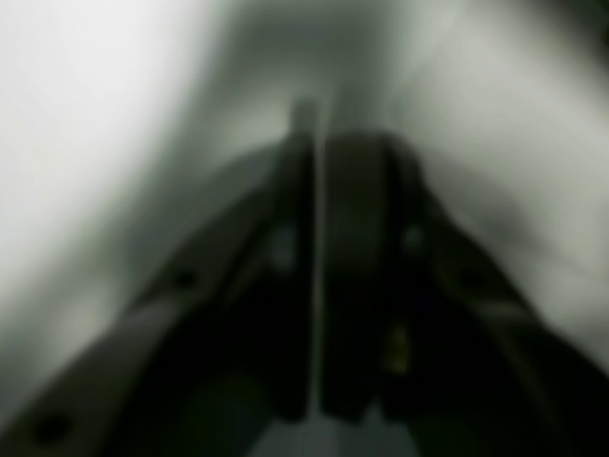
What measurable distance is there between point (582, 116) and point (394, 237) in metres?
0.048

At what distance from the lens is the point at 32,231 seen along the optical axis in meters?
0.114

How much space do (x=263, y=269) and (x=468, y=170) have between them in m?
0.048

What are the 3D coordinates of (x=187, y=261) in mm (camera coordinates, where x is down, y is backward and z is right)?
(4, -91, -15)

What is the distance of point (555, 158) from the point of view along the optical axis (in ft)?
0.401

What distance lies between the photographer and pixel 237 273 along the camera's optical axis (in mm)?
90

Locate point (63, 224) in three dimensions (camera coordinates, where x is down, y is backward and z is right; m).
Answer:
(-0.001, -0.114, -0.039)

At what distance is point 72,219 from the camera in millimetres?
114

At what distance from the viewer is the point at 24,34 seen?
104 millimetres

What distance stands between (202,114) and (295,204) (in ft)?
0.080

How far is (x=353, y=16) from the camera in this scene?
10.8 centimetres

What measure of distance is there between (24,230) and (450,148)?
0.240 ft

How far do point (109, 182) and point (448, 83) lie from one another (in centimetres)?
5.9

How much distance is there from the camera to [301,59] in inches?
4.32

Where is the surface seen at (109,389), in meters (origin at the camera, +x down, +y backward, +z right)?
(0.016, -0.069, -0.019)

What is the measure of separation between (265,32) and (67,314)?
5.9 cm

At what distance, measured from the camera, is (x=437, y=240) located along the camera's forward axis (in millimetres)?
92

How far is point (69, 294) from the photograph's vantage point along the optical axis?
119mm
